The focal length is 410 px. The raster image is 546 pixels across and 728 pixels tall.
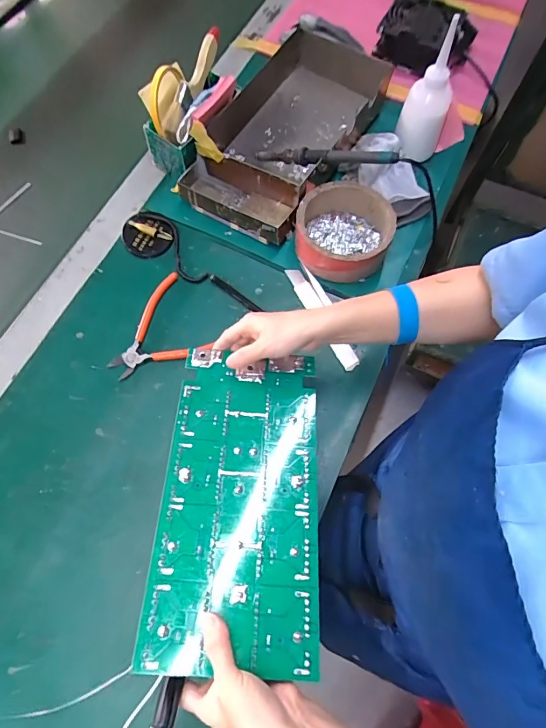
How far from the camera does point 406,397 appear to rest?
1.24 metres

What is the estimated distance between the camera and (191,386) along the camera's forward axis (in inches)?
16.89

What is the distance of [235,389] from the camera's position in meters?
0.43

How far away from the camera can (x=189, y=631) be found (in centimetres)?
32.1

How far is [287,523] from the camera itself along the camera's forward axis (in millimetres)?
366

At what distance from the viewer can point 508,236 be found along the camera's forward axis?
134.9cm

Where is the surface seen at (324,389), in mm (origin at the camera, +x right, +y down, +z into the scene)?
(62, 31, 495)

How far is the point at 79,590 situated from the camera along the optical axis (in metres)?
0.41

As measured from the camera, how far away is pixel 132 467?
464mm

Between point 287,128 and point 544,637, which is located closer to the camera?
point 544,637

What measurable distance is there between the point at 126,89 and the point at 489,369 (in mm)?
664

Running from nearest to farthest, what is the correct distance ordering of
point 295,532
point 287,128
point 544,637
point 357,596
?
point 544,637
point 295,532
point 357,596
point 287,128

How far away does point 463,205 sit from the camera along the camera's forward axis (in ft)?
4.23

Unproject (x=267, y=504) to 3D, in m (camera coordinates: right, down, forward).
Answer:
(-0.005, 0.127, 0.373)

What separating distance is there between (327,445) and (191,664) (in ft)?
0.79

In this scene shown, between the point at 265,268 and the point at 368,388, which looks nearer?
the point at 368,388

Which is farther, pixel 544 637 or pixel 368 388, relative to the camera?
pixel 368 388

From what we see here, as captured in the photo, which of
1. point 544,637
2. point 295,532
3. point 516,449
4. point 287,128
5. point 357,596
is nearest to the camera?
point 544,637

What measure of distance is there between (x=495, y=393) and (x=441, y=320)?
182 millimetres

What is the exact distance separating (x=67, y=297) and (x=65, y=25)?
2.320ft

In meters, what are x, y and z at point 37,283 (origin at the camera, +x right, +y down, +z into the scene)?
(-0.320, -0.109, 0.561)

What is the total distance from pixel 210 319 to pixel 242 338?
0.10 meters

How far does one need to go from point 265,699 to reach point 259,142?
2.189 ft
